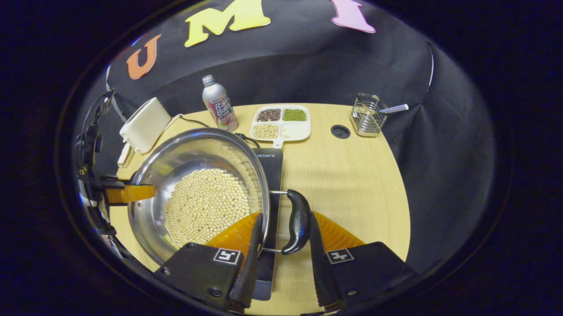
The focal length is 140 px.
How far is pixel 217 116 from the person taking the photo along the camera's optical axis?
33.3cm

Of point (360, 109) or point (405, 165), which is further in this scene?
point (405, 165)

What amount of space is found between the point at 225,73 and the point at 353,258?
0.642 meters

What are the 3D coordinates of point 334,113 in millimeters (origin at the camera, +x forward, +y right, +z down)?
(405, 160, -173)

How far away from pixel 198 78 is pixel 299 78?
1.380 ft

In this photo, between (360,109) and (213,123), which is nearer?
(360,109)

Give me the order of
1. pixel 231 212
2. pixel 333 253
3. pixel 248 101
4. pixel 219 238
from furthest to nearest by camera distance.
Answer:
1. pixel 248 101
2. pixel 231 212
3. pixel 219 238
4. pixel 333 253

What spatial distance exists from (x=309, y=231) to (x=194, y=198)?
0.651ft

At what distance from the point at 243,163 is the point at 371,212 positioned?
25.5cm

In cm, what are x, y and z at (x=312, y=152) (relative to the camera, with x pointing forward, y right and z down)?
(32.3, 6.8, -2.4)

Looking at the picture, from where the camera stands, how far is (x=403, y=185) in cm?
24.5

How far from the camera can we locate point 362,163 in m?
0.293

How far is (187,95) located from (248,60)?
1.150 feet

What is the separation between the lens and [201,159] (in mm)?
231

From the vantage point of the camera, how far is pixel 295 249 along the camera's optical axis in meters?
0.108

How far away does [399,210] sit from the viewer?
0.214 meters

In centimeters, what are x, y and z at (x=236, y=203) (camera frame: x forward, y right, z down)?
(19.7, -6.9, 7.1)

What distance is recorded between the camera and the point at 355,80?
41.9cm

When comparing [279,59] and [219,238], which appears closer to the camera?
[219,238]

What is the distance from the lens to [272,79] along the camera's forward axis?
461mm

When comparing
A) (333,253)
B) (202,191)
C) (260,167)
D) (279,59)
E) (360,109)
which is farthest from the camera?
(279,59)

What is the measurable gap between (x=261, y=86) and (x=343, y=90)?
32.7cm

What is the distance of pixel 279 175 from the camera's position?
24.5cm
